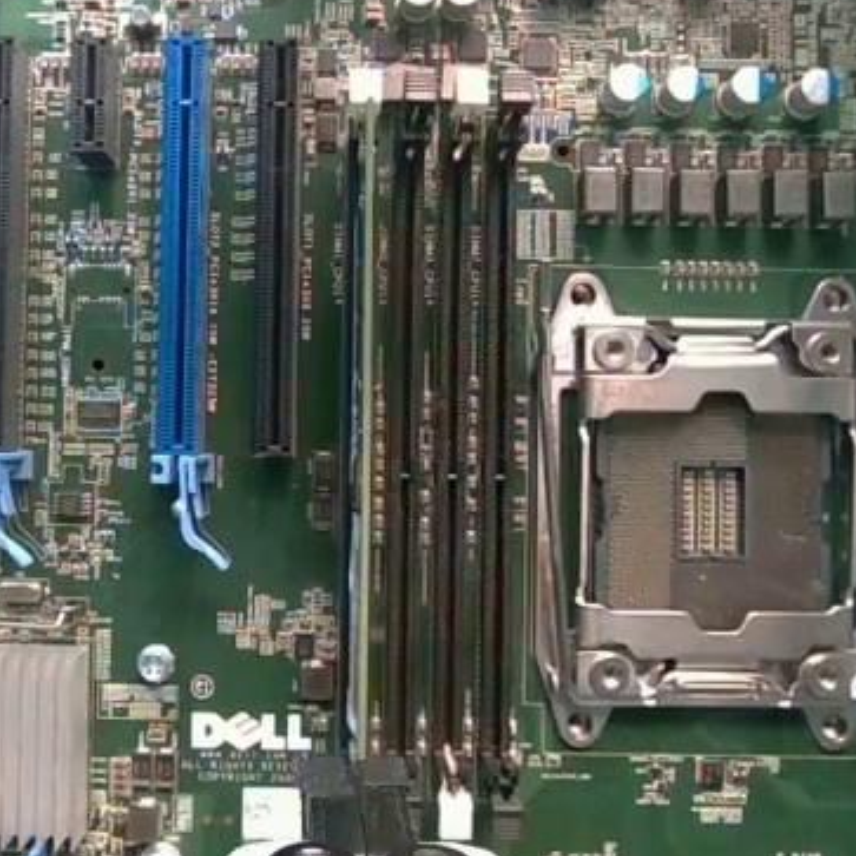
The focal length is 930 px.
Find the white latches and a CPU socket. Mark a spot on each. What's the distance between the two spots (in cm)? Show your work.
White latches: at (369, 81), depth: about 19.0 cm
CPU socket: at (710, 501), depth: about 20.4 cm
Difference across the image: about 11.6 cm
Depth difference = 20.4 - 19.0 = 1.4 cm
Distance = sqrt(difference across the image^2 + depth difference^2) = sqrt(11.6^2 + 1.4^2) = 11.7 cm
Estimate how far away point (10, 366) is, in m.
0.203
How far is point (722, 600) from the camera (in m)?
0.202
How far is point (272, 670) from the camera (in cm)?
20.6
